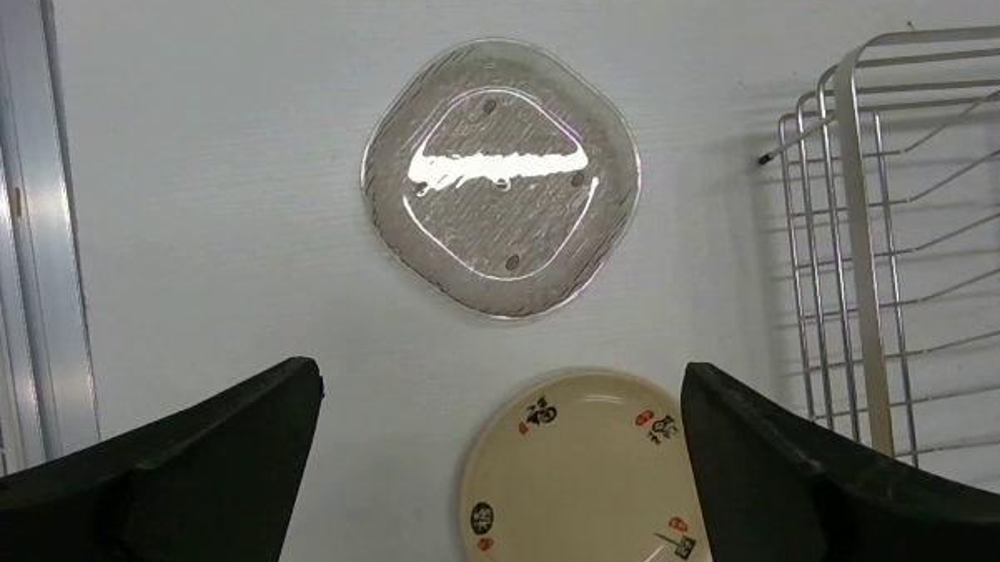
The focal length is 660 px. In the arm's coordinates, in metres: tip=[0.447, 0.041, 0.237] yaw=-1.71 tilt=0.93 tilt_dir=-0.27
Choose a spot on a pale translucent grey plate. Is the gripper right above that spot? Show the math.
Pale translucent grey plate: at (501, 163)
Going straight down, the gripper lands at: (444, 346)
Error right in the image: about 0.032 m
Error up in the image: about 0.104 m
Image right, in the arm's axes = (cos(yaw), sin(yaw)) = (cos(-1.71), sin(-1.71)) = (-0.139, -0.990)
Image up, in the arm's axes = (-sin(yaw), cos(yaw)) = (0.990, -0.139)
Move = error right * image right + error up * image up = 0.032 * (-0.139, -0.990) + 0.104 * (0.990, -0.139) = (0.099, -0.046) m
Goal = tip + move = (0.447, 0.041) + (0.099, -0.046) = (0.546, -0.005) m
Distance to move = sqrt(0.099^2 + (-0.046)^2) = 0.109 m
Lined up (within 0.02 m)? 0.109 >= 0.02, so no
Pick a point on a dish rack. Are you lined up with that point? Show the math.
Dish rack: at (922, 153)
Going straight down, the gripper lands at: (444, 346)
Error right in the image: about 0.304 m
Error up in the image: about 0.121 m
Image right, in the arm's axes = (cos(yaw), sin(yaw)) = (cos(-1.71), sin(-1.71)) = (-0.139, -0.990)
Image up, in the arm's axes = (-sin(yaw), cos(yaw)) = (0.990, -0.139)
Move = error right * image right + error up * image up = 0.304 * (-0.139, -0.990) + 0.121 * (0.990, -0.139) = (0.078, -0.318) m
Goal = tip + move = (0.447, 0.041) + (0.078, -0.318) = (0.525, -0.277) m
Distance to move = sqrt(0.078^2 + (-0.318)^2) = 0.327 m
Lined up (within 0.02 m)? 0.327 >= 0.02, so no
